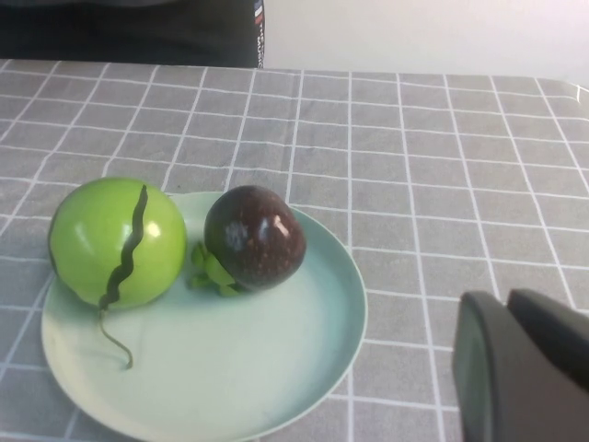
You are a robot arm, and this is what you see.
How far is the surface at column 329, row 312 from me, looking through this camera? I'd estimate 35.2 centimetres.
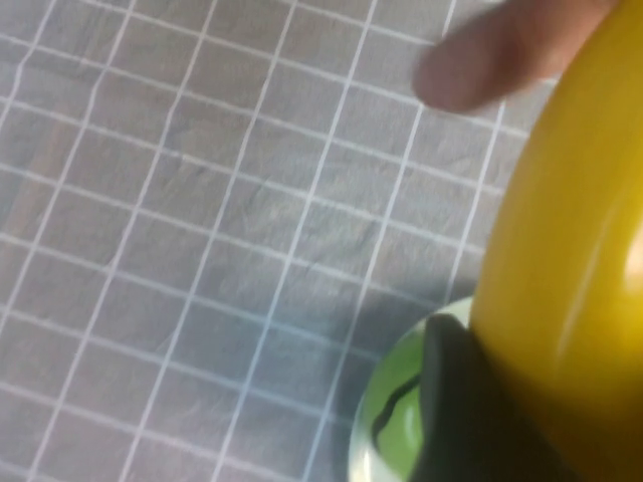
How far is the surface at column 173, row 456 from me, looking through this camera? I'd estimate 32.9 centimetres.
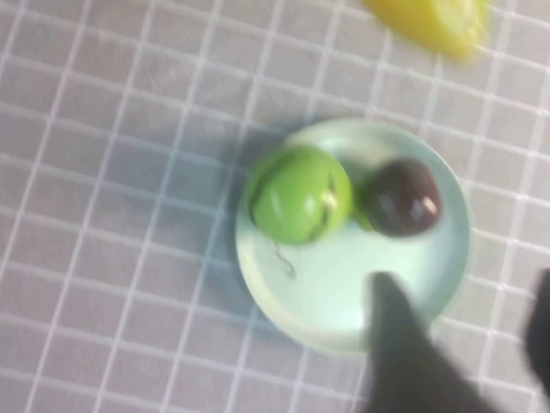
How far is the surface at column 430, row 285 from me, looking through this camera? I'd estimate 41.4 centimetres.
